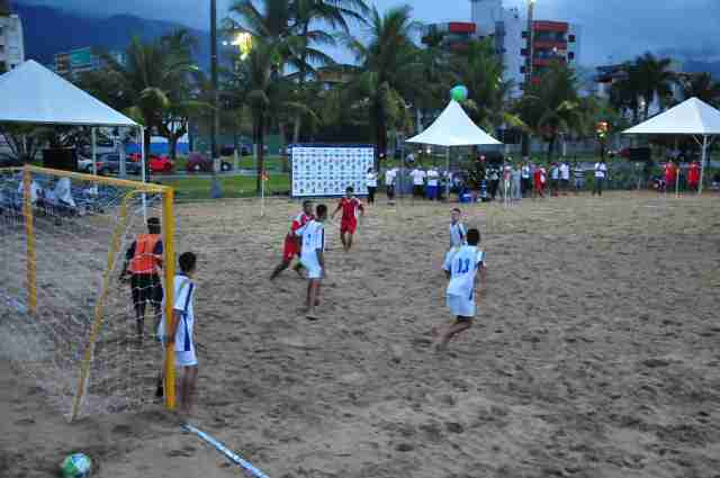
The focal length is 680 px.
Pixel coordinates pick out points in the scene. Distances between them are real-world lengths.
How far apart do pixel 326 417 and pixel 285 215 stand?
14.5 m

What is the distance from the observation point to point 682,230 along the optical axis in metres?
17.4

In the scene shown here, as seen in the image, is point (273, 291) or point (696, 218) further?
point (696, 218)

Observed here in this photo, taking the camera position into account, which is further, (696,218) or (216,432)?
(696,218)

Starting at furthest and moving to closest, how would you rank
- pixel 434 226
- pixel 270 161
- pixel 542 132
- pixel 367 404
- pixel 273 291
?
pixel 270 161, pixel 542 132, pixel 434 226, pixel 273 291, pixel 367 404

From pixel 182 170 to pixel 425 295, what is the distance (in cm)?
3473

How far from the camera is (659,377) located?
6.89 m

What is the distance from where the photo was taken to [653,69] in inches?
2060

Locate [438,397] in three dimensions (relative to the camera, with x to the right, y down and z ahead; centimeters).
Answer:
(73, 148, 636)

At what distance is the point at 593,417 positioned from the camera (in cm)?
592

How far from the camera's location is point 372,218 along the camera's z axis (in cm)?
1972

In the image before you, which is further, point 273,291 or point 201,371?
point 273,291

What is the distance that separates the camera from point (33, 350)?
7.47 m

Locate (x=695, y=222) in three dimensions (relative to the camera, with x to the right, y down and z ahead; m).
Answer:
(9.40, -0.47, 19.03)

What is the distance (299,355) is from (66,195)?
809 cm

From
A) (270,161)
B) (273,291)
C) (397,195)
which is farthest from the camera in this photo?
(270,161)

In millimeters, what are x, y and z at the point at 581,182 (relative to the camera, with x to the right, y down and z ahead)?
(10133, -2578, 31156)

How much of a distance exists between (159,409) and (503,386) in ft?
10.6

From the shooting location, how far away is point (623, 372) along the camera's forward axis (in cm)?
703

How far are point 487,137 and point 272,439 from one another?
19.9m

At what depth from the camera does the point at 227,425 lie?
5.63m

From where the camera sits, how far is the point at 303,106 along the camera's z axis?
25.9m

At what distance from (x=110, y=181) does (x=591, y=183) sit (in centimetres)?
2931
